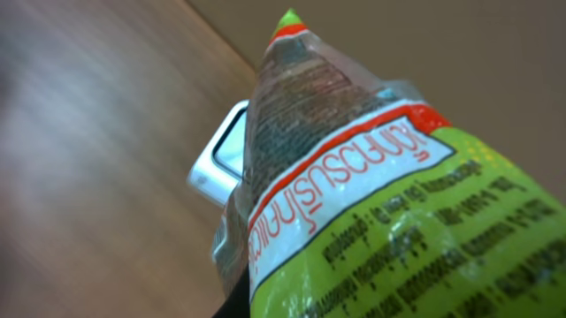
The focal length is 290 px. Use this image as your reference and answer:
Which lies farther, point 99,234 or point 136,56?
point 136,56

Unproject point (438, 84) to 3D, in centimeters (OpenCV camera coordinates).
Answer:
(15.8, -7.4, 28.5)

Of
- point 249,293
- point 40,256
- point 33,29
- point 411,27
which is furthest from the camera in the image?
point 33,29

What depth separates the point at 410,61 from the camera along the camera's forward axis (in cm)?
28.7

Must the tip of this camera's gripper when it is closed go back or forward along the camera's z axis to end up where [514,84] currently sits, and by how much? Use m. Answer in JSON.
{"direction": "forward", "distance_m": 0.144}

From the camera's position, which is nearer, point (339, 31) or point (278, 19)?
point (339, 31)

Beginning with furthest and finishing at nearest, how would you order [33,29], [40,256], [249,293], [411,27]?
[33,29] → [40,256] → [411,27] → [249,293]

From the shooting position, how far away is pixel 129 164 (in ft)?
1.222

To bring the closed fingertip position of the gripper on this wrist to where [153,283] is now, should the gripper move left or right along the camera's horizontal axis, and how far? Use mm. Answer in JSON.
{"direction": "left", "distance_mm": 153}

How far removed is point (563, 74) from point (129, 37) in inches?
19.44

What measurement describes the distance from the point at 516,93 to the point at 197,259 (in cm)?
38.2

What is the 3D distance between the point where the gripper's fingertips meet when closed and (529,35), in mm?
251

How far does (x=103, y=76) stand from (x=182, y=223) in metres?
0.230

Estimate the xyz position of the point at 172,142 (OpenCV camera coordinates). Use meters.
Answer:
(-0.151, -0.022, 0.399)

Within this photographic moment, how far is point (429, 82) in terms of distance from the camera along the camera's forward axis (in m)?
0.289

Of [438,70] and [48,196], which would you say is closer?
[438,70]

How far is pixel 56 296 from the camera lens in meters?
0.310

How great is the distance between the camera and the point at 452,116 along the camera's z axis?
298mm

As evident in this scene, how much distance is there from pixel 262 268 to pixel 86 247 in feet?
1.170

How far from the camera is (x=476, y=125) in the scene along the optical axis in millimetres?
288

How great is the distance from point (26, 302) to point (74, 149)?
17.3cm

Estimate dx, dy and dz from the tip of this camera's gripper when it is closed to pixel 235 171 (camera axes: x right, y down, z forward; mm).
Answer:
(-54, -18, 253)

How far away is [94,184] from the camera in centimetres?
35.3

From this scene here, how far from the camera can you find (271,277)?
62 millimetres

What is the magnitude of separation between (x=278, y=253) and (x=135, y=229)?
1.144 feet

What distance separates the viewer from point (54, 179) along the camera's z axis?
340 millimetres

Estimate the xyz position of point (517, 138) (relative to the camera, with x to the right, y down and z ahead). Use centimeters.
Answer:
(22.4, -1.9, 26.8)
